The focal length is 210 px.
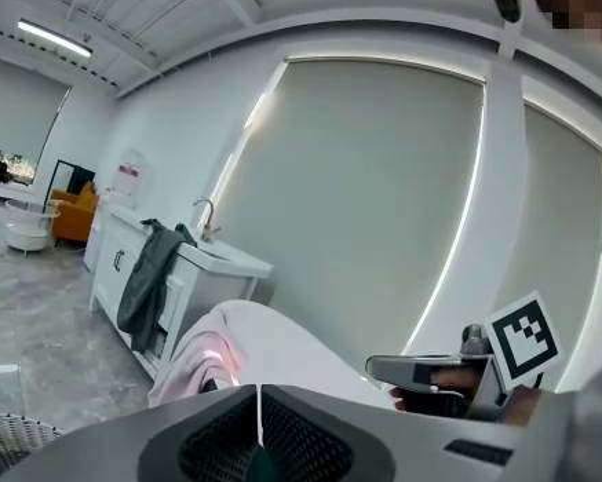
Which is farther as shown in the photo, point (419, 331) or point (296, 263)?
point (296, 263)

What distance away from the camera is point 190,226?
4.522ft

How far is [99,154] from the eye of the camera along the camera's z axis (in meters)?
2.694

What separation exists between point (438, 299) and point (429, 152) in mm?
809

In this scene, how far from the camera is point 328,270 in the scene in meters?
1.157

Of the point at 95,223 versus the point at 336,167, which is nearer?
the point at 336,167

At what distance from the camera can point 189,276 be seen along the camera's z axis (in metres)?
0.670

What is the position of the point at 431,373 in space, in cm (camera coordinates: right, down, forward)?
(13.0, 11.7, 16.2)

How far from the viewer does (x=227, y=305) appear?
61.6 centimetres

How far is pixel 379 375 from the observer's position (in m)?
0.195

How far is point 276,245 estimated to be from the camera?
128.6 centimetres

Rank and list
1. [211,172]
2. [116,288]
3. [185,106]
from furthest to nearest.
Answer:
[185,106], [211,172], [116,288]

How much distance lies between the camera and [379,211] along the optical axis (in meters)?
1.155

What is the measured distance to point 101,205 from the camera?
148.5 cm

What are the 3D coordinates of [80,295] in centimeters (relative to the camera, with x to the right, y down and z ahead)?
(-167.5, 33.8, 101.3)

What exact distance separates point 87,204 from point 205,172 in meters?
2.192

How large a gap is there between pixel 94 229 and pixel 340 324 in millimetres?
2352

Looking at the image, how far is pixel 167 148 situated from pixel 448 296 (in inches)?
97.32

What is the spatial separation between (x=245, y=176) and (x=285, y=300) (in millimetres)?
936

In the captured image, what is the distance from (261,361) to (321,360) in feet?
0.958

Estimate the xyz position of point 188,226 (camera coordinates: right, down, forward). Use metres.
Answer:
(-0.811, -0.131, 1.387)

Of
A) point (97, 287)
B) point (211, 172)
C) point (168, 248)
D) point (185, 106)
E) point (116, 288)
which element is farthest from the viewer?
point (185, 106)

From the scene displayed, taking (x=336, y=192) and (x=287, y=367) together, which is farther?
(x=336, y=192)
